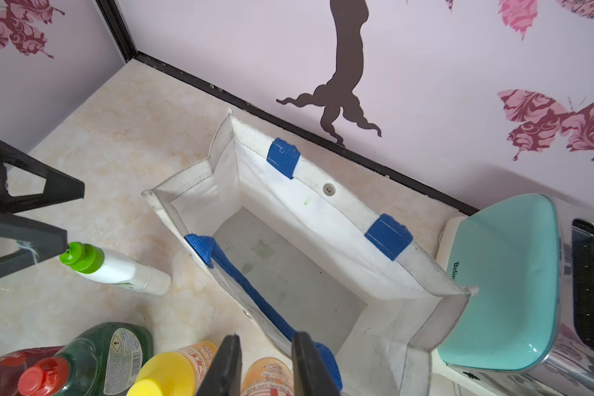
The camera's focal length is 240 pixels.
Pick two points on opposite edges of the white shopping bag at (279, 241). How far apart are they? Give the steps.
True span ≈ 28.8 cm
Endpoints: (183, 169), (429, 354)
Span in the image = √((429 - 183)² + (354 - 169)²) = 308 px
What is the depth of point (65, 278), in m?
0.443
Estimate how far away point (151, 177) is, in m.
0.528
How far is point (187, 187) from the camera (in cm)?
28.3
